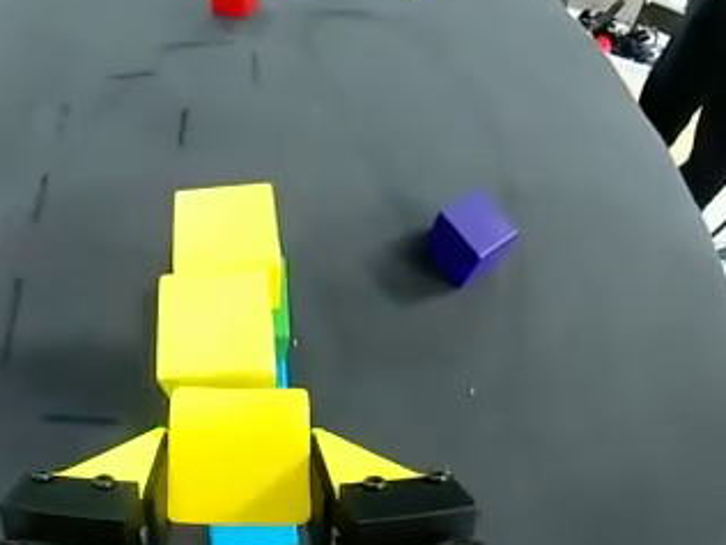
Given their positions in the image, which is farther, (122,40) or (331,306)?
(122,40)

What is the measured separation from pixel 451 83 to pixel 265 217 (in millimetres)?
247

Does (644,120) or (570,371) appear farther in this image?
(644,120)

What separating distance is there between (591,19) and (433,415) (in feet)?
6.477

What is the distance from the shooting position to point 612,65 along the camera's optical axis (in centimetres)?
40.5

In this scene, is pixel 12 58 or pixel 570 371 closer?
pixel 570 371

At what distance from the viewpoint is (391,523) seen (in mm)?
73

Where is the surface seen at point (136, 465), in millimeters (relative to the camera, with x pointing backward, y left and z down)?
(-81, 42, 39)

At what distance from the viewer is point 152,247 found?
0.229m

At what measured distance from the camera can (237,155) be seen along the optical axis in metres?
0.268

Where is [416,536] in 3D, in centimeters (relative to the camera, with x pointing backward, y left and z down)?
(-7.4, -1.2, 4.5)

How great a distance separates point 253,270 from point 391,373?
4.29 inches

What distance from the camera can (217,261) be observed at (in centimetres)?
13.0

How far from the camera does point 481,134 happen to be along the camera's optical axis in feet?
1.021

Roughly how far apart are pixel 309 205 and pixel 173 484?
187 millimetres

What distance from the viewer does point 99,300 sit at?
209mm

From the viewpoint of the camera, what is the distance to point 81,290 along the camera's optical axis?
0.210 m

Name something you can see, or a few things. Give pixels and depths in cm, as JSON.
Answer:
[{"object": "small yellow cube", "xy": [242, 456], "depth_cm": 9.3}]
